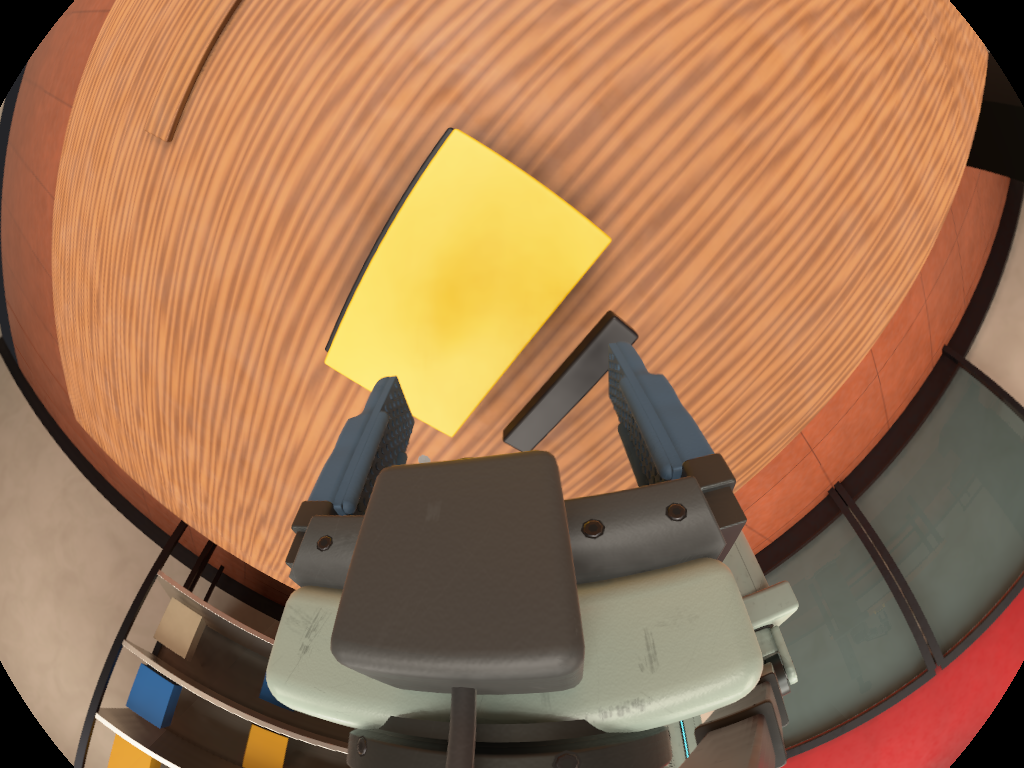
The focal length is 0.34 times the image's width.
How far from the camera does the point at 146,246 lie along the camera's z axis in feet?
0.618

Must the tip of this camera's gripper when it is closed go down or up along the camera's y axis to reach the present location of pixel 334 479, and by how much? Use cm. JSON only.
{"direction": "down", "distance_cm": 3.0}

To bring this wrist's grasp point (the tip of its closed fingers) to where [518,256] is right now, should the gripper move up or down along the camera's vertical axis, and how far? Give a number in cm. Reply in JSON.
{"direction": "up", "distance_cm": 6.6}

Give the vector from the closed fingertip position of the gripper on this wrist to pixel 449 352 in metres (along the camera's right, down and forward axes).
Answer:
(-0.033, -0.019, 0.042)

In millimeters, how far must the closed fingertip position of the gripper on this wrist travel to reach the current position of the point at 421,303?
69

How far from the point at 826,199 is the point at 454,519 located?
348 millimetres

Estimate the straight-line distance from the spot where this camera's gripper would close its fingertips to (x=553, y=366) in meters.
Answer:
0.109

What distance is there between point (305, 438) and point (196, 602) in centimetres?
180.2

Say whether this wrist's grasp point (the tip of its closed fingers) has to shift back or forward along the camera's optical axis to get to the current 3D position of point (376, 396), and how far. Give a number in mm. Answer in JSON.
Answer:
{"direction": "back", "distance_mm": 19}

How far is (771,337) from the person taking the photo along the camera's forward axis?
0.246m

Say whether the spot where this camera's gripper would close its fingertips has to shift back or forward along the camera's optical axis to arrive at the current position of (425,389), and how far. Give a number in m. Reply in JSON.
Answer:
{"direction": "forward", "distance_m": 0.054}

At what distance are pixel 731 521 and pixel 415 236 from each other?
17.9cm

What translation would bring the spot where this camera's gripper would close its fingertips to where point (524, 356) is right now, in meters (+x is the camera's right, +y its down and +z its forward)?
(0.012, -0.021, 0.099)

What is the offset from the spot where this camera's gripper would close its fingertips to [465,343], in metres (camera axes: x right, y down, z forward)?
(-0.023, -0.023, 0.039)

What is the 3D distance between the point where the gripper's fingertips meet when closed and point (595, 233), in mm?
91

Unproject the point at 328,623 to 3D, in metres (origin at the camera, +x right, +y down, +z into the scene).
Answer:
(-0.036, 0.047, 0.051)

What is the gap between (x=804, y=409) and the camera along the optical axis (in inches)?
11.27

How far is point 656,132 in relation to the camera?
0.569 ft

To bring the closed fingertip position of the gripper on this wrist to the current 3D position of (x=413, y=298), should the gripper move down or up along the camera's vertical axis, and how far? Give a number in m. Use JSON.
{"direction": "up", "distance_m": 0.047}

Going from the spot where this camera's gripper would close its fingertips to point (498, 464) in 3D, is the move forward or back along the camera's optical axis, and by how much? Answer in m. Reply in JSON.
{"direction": "back", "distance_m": 0.104}
